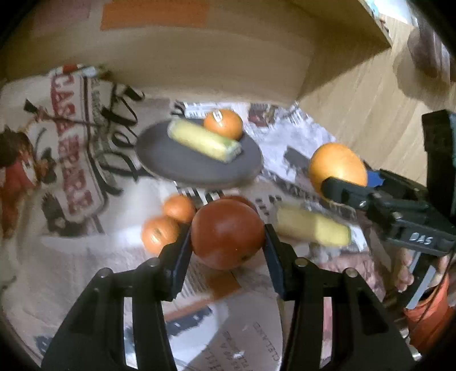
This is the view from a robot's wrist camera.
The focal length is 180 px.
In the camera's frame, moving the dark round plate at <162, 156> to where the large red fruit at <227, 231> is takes 9.3 cm to the right, 6.4 cm down and 14.5 cm back.
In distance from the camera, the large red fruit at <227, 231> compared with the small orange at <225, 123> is closer.
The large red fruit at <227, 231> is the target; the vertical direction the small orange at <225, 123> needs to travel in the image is down.
